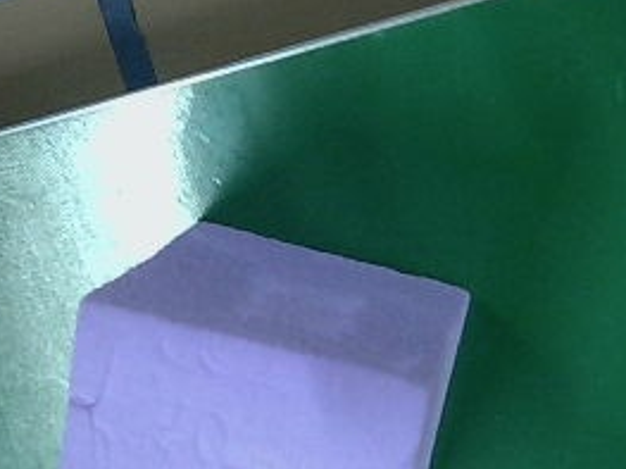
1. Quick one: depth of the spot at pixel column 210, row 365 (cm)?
18.2
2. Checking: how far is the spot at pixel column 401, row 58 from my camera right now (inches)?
8.5
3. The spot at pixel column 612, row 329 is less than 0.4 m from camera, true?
yep
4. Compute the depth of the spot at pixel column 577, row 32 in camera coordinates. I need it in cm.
20.7
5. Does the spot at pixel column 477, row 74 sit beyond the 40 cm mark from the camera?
nope
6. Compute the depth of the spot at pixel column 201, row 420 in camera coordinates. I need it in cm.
18.4
